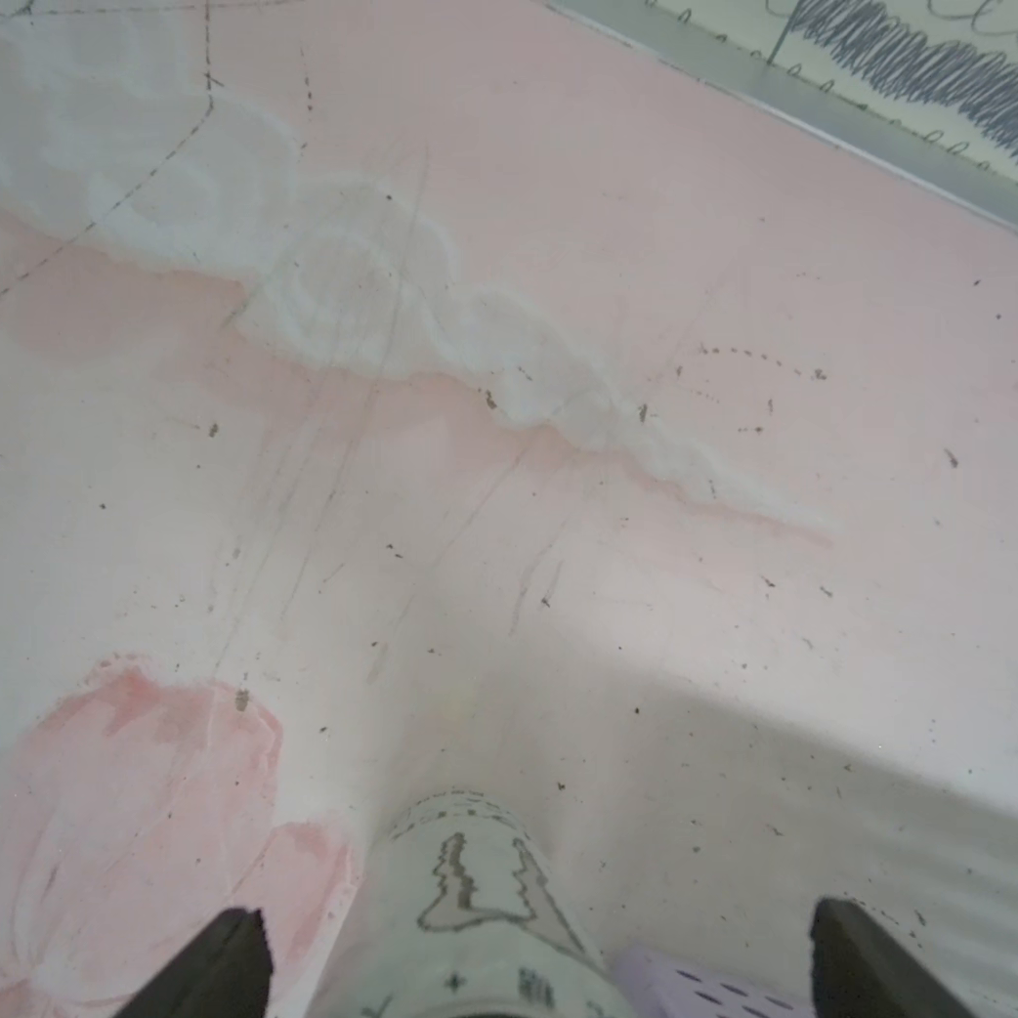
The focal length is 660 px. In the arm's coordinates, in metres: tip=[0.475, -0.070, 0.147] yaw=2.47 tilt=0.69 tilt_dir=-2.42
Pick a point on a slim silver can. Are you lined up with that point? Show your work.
Slim silver can: at (484, 965)
Going straight down, the gripper lands at: (538, 943)
Error right in the picture ≈ -0.008 m
Error up in the picture ≈ 0.001 m
Picture right, in the arm's axes = (cos(yaw), sin(yaw)) = (cos(2.47), sin(2.47)) = (-0.783, 0.622)
Picture up, in the arm's axes = (-sin(yaw), cos(yaw)) = (-0.622, -0.783)
Move = error right * picture right + error up * picture up = -0.008 * (-0.783, 0.622) + 0.001 * (-0.622, -0.783) = (0.006, -0.006) m
Goal = tip + move = (0.475, -0.070) + (0.006, -0.006) = (0.481, -0.076) m
Distance to move = sqrt(0.006^2 + (-0.006)^2) = 0.008 m
Lined up (within 0.02 m)? 0.008 < 0.02, so yes
